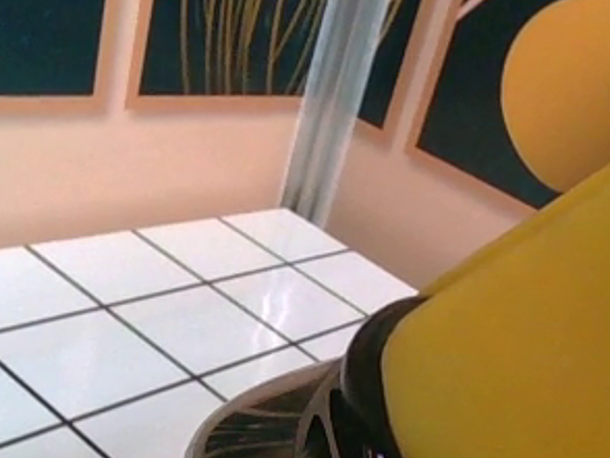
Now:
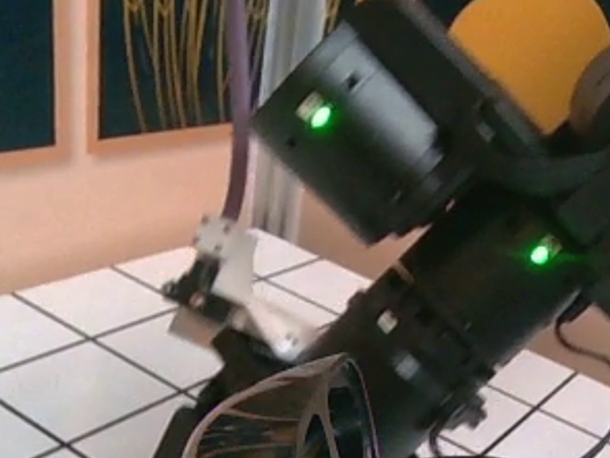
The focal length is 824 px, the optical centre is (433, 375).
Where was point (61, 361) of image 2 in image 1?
[70, 328]
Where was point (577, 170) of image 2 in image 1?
moved
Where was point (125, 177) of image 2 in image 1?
[160, 138]
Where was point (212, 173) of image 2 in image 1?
[251, 145]
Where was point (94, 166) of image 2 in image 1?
[130, 122]
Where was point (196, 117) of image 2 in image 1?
[242, 84]
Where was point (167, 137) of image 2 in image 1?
[209, 102]
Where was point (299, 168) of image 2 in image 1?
moved
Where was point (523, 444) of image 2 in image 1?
out of view
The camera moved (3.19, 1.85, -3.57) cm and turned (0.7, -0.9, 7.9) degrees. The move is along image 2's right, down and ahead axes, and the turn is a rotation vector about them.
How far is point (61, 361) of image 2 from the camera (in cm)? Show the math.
Same point in image 1: (70, 328)
Lens distortion: small
With the camera's turn undone = (70, 328) rotated by (-0.7, 0.9, -7.9) degrees = (83, 387)
Parallax in y = 387 − 361 = 26 px
Pixels from centre = 387 − 375 = 12 px
Depth = (focal length × move down − pixels from centre × move ahead) ÷ parallax = (824 × 1.85 − 12 × (-3.57)) ÷ 26 = (1524.4 − (-42.84)) ÷ 26 = 1567.24 ÷ 26 = 60.3 cm
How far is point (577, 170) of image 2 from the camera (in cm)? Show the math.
Same point in image 1: it moved, so can't triangulate
Depth by eye ≈ 24.7 cm
